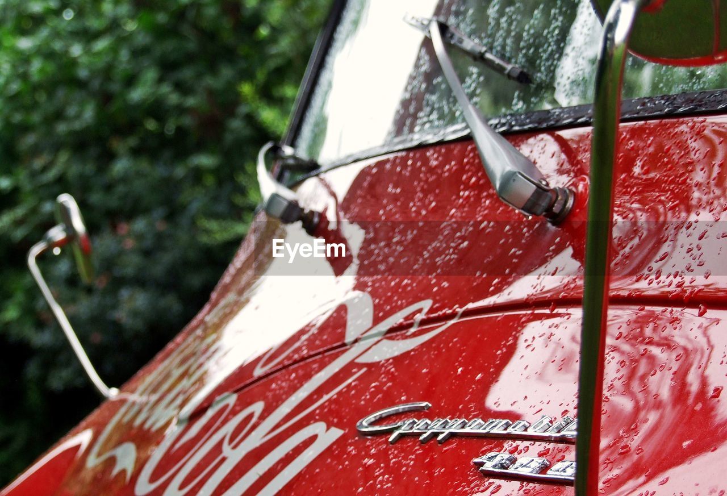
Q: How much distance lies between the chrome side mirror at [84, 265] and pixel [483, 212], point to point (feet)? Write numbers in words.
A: three feet
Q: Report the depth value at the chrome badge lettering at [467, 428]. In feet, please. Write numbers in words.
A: three feet
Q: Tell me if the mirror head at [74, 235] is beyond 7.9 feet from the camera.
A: no
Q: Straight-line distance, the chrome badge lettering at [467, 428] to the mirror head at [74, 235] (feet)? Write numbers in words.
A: three feet
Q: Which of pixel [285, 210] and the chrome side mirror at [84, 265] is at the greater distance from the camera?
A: the chrome side mirror at [84, 265]
